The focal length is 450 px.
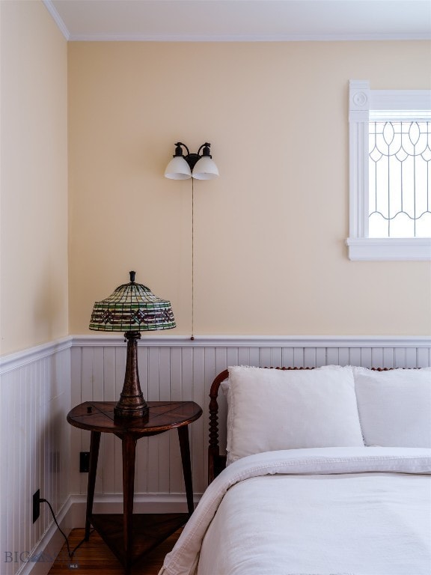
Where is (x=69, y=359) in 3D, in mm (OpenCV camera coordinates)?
(-825, 409, 2529)

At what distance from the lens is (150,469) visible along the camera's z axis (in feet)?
8.34

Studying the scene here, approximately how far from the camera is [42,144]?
2168 mm

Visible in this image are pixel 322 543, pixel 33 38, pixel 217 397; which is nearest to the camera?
pixel 322 543

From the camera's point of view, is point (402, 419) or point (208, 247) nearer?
point (402, 419)

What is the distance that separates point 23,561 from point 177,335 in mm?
1243

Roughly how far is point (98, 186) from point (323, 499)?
194 centimetres

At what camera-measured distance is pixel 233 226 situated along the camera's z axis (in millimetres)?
2529

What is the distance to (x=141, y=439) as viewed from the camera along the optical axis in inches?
99.5

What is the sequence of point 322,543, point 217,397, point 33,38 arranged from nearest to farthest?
point 322,543, point 33,38, point 217,397

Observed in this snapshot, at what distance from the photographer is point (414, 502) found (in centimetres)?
149

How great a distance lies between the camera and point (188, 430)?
2545mm

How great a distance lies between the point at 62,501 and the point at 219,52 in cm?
263

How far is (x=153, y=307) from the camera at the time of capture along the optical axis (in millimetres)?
2033

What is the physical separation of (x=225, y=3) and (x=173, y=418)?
2.06 metres

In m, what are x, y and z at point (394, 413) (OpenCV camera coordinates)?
(0.85, 0.60, 2.11)

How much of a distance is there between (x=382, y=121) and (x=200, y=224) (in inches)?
48.4

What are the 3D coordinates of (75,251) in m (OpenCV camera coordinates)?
(-0.79, -0.20, 2.53)

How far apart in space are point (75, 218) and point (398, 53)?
81.2 inches

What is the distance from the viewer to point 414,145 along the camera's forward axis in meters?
2.63

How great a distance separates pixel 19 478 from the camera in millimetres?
1876

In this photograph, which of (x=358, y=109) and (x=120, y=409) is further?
(x=358, y=109)
